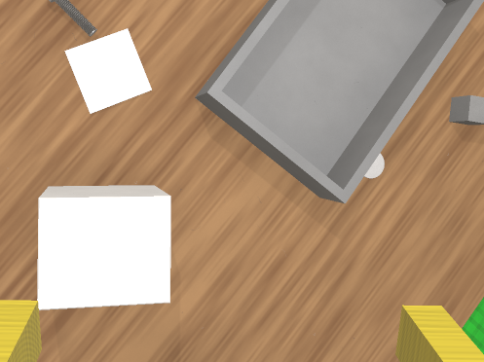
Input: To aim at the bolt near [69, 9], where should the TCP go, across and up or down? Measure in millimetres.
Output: I'd say 92 millimetres left and 87 millimetres up.
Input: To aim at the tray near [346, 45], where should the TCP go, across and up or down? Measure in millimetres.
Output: I'd say 119 millimetres right and 59 millimetres up.
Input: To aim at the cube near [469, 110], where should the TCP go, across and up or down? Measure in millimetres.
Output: I'd say 218 millimetres right and 9 millimetres up.
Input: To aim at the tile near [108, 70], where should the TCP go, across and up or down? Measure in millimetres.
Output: I'd say 66 millimetres left and 44 millimetres up.
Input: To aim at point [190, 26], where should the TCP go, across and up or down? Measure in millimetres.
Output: I'd say 6 millimetres left and 75 millimetres up.
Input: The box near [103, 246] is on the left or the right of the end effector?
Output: Left!
